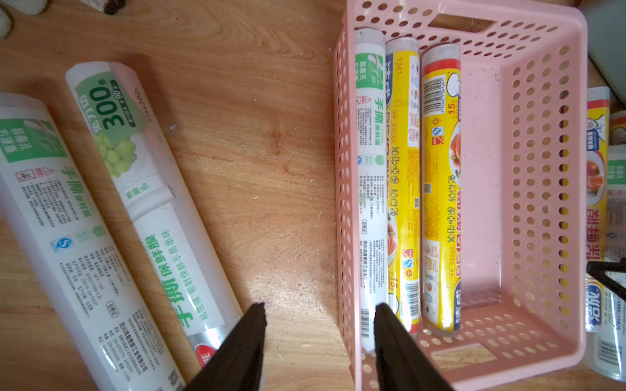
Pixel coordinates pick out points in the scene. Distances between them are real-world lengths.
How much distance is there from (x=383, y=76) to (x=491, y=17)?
4.20 inches

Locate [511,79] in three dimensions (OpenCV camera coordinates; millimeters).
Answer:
(254, -133, 283)

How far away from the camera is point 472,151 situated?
0.292m

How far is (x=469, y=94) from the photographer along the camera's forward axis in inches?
11.37

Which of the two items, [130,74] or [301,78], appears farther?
[301,78]

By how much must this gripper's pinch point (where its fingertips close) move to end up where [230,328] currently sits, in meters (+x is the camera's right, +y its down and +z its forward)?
(-0.079, 0.069, 0.106)

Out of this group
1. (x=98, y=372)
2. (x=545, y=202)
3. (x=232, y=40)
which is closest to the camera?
(x=98, y=372)

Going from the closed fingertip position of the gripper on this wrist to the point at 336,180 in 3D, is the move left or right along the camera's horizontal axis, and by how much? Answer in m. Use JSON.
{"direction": "right", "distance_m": 0.024}

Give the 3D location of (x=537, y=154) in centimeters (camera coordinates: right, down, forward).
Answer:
(26.9, -4.0, 26.5)

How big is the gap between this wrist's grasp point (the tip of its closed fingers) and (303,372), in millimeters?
222

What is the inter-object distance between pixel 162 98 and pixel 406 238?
28.7 cm

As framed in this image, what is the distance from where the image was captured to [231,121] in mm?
236

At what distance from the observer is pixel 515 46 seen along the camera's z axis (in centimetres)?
24.5

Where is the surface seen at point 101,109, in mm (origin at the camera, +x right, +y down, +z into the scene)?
(-169, -59, 172)

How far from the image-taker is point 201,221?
0.690ft

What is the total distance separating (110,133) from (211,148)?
79 mm

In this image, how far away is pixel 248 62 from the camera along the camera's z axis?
0.237 m

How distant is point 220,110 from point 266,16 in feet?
0.360

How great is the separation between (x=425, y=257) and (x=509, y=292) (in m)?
0.149

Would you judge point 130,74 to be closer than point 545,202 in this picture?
Yes

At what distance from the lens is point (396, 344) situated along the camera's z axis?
70 mm

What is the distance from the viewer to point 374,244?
21.7 centimetres

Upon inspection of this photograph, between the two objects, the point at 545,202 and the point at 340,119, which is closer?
the point at 340,119

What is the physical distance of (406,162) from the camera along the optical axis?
23.0 cm

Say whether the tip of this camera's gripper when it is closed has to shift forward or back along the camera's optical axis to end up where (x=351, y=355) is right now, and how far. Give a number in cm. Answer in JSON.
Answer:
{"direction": "forward", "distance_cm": 11.1}

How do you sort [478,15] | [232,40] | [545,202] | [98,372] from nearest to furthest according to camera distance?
[98,372] → [478,15] → [232,40] → [545,202]

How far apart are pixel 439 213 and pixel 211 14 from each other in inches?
12.47
